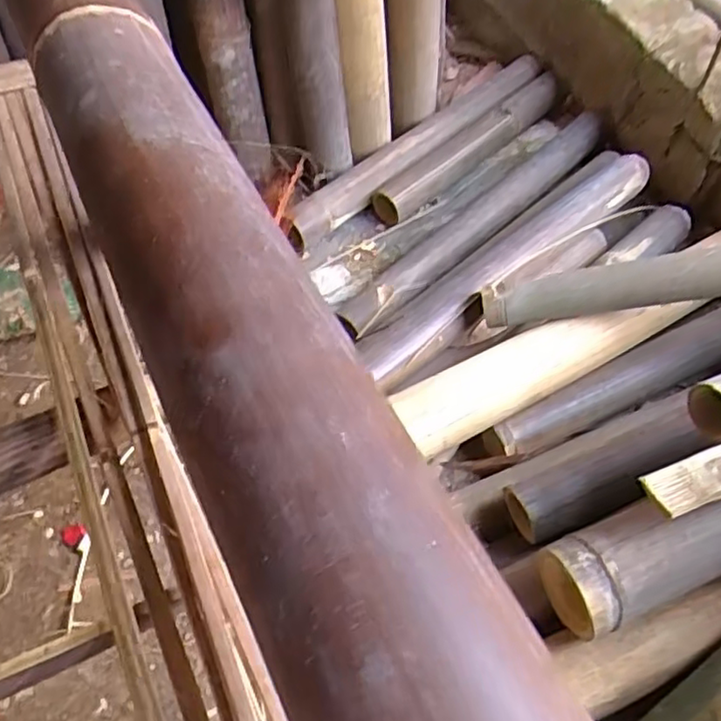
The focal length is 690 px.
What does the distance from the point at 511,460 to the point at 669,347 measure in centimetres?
26.5

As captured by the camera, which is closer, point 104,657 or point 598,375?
point 104,657

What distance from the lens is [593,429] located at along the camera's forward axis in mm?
817

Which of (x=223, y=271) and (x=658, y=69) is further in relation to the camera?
(x=658, y=69)

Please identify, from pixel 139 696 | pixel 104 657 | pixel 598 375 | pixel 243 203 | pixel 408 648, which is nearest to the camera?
pixel 408 648

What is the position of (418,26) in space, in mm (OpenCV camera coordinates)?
(96, -554, 1146)

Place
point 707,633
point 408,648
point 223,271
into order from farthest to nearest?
1. point 707,633
2. point 223,271
3. point 408,648

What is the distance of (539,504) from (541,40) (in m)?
0.96

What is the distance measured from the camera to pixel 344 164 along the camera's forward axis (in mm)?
1129

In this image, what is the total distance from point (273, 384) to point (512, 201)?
912 mm

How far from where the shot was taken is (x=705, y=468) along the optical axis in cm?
57.5

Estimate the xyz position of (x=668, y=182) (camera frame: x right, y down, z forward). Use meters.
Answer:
(0.461, -0.266, 1.036)

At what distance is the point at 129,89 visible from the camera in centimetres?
29.1

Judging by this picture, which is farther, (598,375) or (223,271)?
(598,375)

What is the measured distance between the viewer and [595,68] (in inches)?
46.14

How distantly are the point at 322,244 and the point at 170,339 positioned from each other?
858 mm

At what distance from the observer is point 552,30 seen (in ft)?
4.11

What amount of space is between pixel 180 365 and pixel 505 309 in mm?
626

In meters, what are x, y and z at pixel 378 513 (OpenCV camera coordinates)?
(0.005, 0.040, 0.182)

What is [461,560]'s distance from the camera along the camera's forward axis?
18.0 cm

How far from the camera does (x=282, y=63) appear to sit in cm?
105.5

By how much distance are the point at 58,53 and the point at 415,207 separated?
818 mm

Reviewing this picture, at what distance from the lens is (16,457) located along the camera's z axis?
49.8 centimetres
